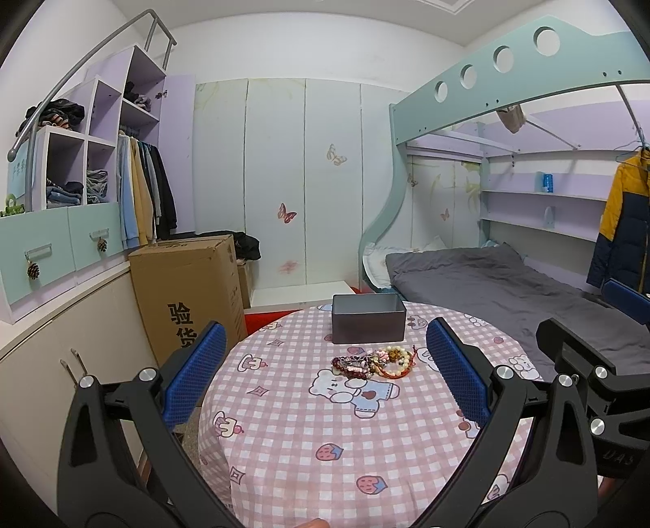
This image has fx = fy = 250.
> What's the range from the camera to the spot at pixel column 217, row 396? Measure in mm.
307
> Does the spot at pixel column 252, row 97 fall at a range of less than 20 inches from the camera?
no
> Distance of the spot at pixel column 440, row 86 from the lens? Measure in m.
1.020
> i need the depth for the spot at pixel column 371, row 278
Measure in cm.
156.5
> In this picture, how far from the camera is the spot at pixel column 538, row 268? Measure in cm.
134.7
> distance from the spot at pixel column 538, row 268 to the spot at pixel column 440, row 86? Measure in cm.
141.0
